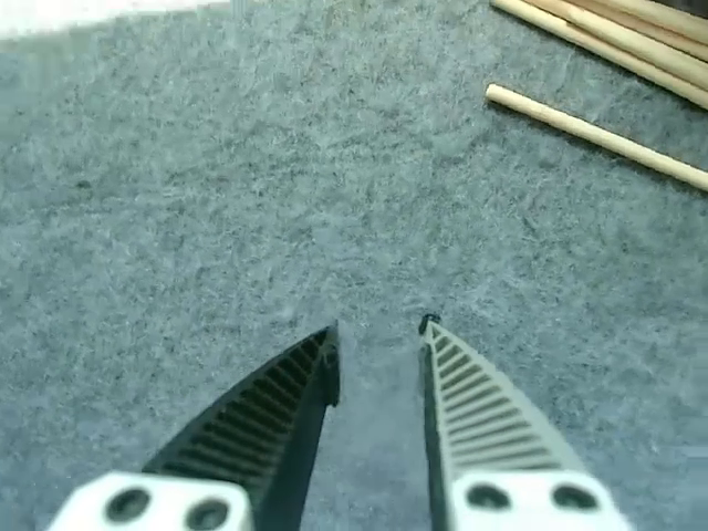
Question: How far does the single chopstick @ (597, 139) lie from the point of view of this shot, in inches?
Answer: Approx. 7.6 inches.

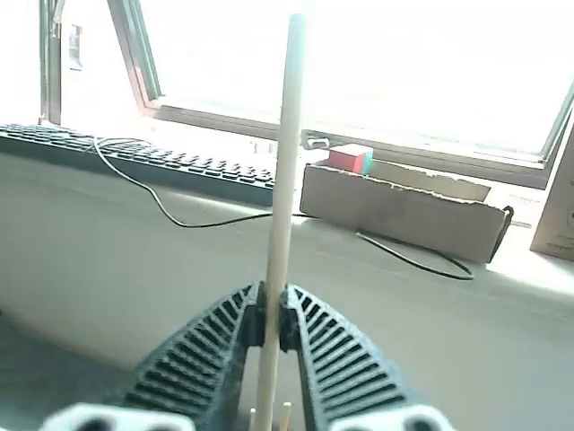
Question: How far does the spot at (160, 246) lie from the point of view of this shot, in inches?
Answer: Approx. 19.4 inches.

